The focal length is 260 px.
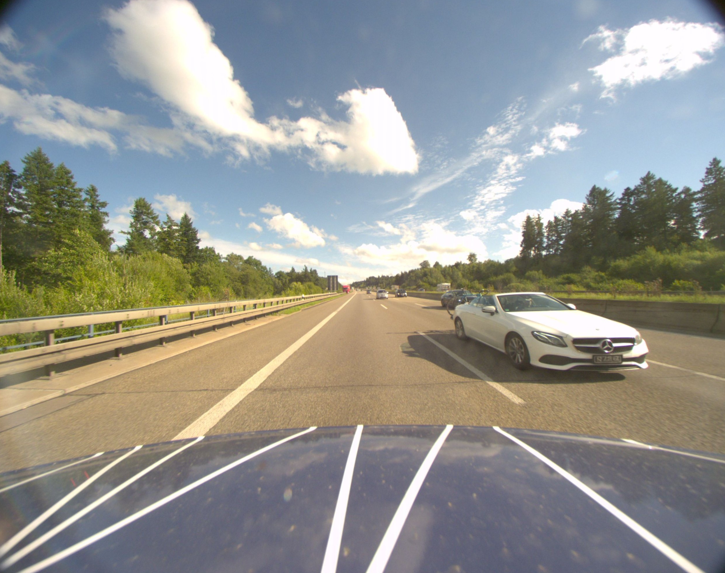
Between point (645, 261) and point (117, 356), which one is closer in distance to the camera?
point (117, 356)

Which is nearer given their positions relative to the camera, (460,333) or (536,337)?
(536,337)

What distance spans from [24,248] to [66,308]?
5161 centimetres

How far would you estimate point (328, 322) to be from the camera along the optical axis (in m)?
13.9

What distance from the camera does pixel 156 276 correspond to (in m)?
25.1

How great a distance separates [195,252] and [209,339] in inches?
3001

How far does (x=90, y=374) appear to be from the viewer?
5.37 metres

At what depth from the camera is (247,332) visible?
10.8m

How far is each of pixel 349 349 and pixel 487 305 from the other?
4.44 meters

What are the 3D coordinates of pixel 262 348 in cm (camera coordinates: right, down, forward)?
(-302, 187, 798)

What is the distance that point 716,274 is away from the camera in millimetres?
44885

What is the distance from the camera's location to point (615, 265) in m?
68.2

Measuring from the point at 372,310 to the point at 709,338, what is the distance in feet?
51.7

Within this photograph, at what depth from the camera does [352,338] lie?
912cm

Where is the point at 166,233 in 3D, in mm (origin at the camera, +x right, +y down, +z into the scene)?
(-49768, -13321, 67349)

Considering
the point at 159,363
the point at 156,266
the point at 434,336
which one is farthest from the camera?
the point at 156,266

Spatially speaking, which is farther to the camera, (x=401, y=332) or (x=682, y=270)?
(x=682, y=270)

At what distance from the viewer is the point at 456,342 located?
8105 mm

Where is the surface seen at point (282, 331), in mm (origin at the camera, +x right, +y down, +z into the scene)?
(-3406, 1929, 11210)

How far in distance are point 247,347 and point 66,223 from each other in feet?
212

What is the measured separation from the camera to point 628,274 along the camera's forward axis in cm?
6572

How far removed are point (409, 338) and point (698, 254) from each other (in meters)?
82.5

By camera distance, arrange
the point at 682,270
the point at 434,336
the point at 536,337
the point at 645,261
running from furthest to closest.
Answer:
the point at 645,261, the point at 682,270, the point at 434,336, the point at 536,337
